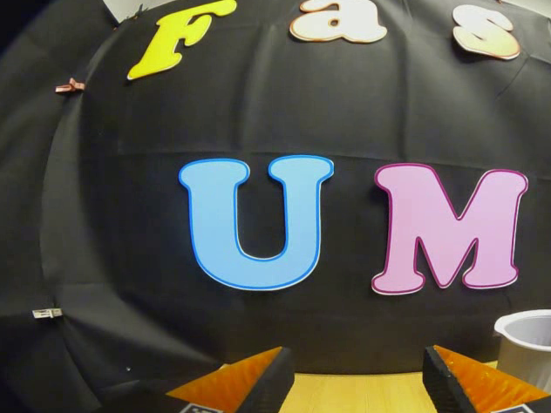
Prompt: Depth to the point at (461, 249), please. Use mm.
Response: The point at (461, 249) lies at roughly 384 mm from the camera.

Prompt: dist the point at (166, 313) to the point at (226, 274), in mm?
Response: The real-world distance between the point at (166, 313) and the point at (226, 274) is approximately 209 mm.

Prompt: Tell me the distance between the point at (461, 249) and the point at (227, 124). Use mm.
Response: A straight line from the point at (461, 249) to the point at (227, 124) would be 477 mm long.

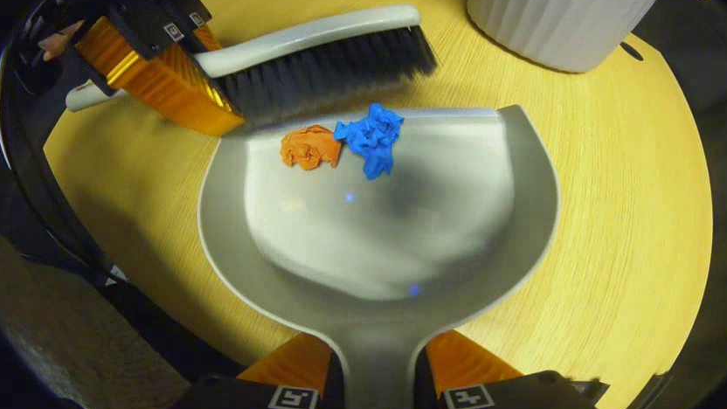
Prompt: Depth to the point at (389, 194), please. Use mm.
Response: The point at (389, 194) lies at roughly 180 mm from the camera.

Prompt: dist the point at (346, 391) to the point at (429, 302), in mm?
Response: The real-world distance between the point at (346, 391) and the point at (429, 302) is approximately 77 mm.

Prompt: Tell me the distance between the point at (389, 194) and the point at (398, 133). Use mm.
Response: A straight line from the point at (389, 194) to the point at (398, 133) would be 47 mm long.

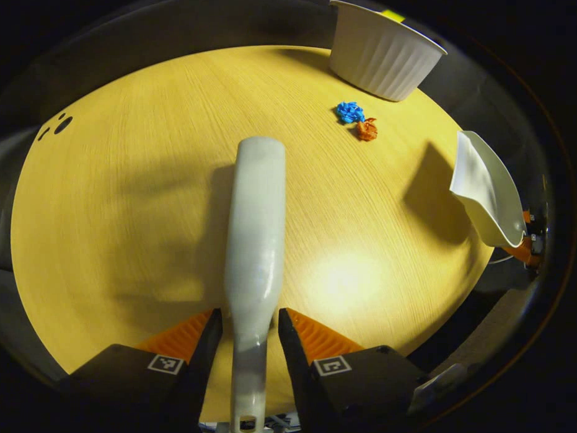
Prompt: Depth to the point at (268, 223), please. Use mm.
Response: The point at (268, 223) lies at roughly 114 mm from the camera.

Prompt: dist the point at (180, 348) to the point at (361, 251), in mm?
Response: The real-world distance between the point at (180, 348) and the point at (361, 251) is approximately 186 mm.

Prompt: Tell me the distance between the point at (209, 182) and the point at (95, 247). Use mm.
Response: A straight line from the point at (209, 182) to the point at (95, 247) would be 157 mm long.

